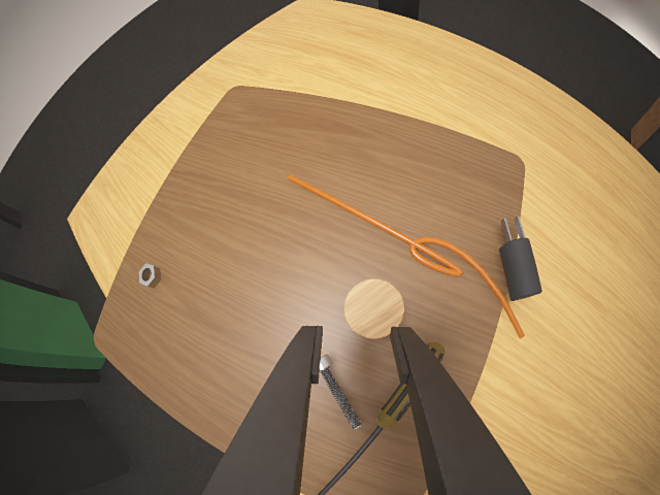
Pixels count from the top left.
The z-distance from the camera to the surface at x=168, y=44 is 175.7cm.
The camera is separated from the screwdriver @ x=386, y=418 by 16.3cm.
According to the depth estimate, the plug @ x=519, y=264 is 17.2cm from the camera.
